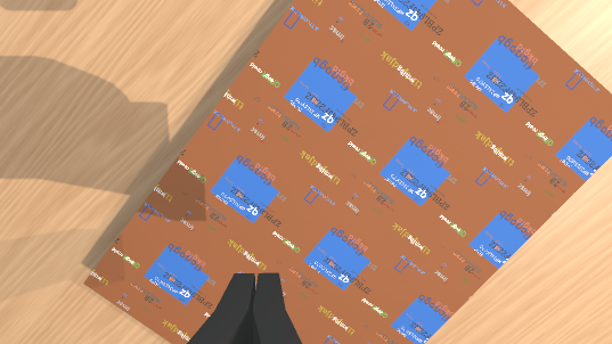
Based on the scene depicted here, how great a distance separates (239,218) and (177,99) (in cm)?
5.9

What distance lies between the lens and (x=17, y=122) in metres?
0.194

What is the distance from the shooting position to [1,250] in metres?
0.209

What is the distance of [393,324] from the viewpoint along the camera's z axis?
20.0 centimetres

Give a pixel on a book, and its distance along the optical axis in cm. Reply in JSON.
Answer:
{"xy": [369, 164], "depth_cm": 18.2}

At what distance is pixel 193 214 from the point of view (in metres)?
0.187

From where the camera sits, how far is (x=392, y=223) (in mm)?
189

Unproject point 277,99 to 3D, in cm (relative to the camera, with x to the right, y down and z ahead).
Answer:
(-1.1, -2.9, 17.5)

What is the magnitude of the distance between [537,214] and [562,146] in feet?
0.098

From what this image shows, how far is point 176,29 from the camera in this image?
0.605 feet

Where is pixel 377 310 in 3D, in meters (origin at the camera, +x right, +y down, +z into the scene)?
(0.032, 0.062, 0.199)

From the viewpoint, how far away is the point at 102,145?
197 millimetres

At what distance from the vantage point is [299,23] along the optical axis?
16.8 cm

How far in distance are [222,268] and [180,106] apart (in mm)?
74

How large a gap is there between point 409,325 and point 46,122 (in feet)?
0.613
